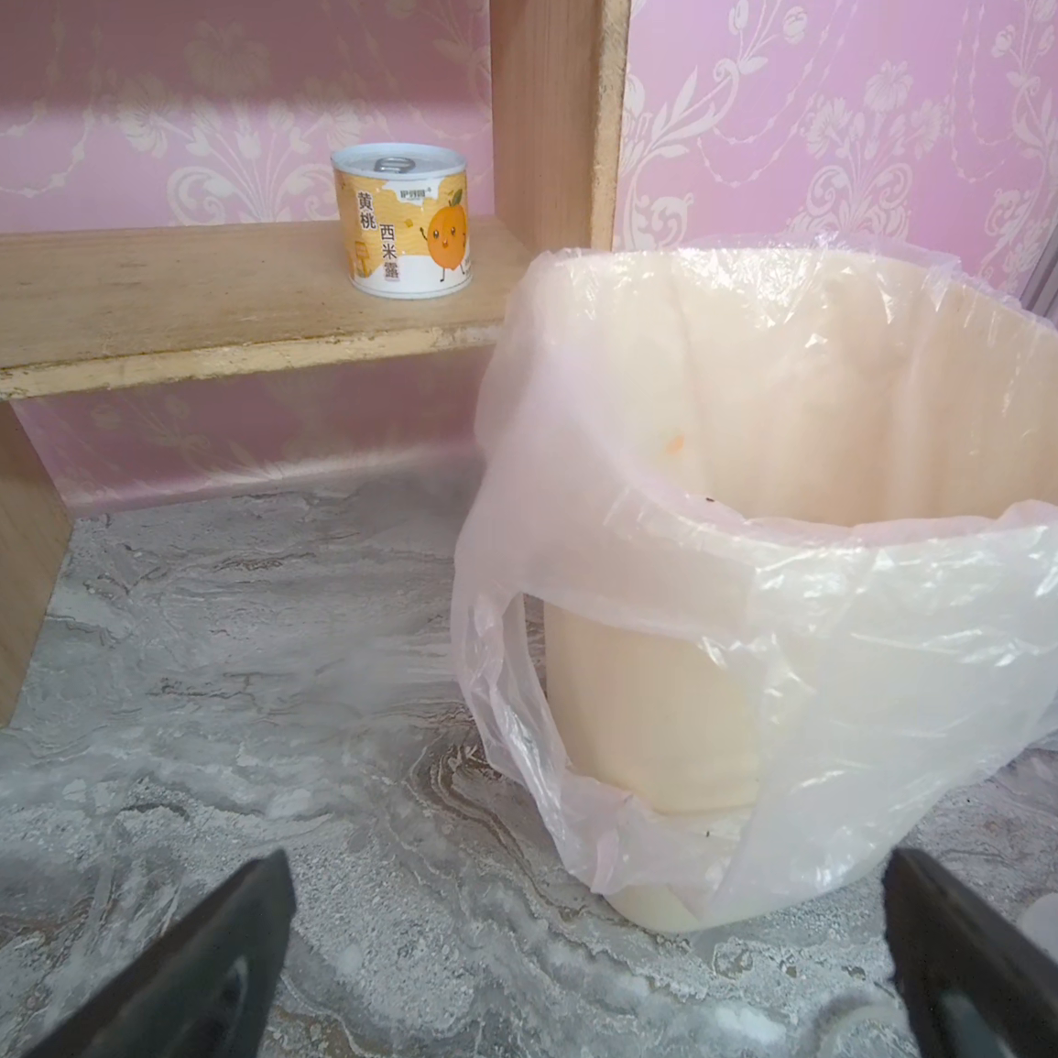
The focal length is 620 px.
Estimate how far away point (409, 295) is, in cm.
35.8
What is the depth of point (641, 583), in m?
0.145
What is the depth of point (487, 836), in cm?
35.3
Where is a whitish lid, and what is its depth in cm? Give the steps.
Location: (377, 158)
Edges: (332, 161), (464, 161)
Span in pixels = 464 − 332 = 132 px
Real span ≈ 7.1 cm
Distance = focal length × real span / span in pixels = 620 × 7.1 / 132 = 33.3 cm
